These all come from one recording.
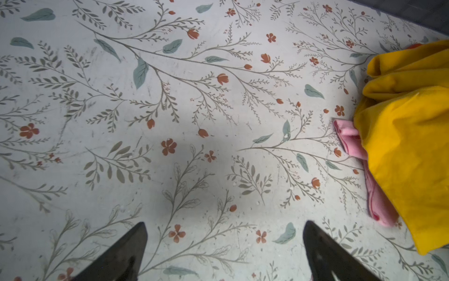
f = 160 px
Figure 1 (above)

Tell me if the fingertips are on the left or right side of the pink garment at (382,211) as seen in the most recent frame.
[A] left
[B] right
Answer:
A
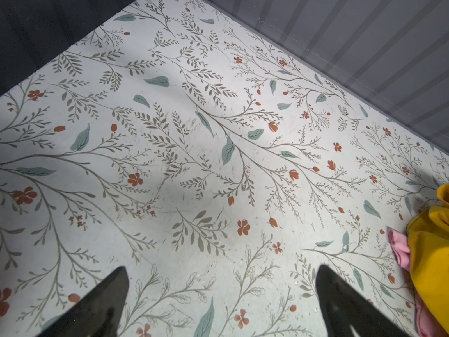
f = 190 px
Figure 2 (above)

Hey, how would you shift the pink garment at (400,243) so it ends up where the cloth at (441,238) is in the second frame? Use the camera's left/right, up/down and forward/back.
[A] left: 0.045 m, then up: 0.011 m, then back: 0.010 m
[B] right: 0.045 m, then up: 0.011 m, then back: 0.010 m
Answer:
B
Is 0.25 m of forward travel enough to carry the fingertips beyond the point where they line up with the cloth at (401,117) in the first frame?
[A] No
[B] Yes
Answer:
B
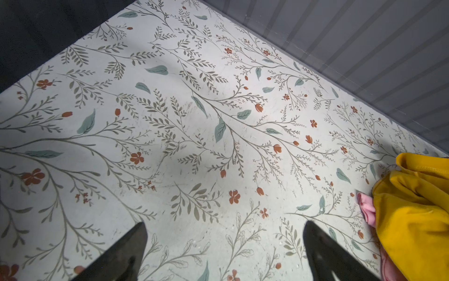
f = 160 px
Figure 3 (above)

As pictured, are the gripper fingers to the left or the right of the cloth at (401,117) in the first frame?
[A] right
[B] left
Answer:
B
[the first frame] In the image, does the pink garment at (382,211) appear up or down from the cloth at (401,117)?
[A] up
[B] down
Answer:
B
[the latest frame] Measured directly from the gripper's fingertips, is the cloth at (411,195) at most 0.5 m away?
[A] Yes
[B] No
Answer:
A
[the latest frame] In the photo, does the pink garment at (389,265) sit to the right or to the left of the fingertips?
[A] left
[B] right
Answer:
B
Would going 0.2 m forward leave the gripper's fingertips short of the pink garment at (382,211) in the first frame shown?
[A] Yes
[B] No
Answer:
B
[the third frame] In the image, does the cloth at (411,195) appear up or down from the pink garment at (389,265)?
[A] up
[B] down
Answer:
A
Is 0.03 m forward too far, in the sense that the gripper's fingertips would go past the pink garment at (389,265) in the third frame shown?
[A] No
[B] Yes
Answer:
A
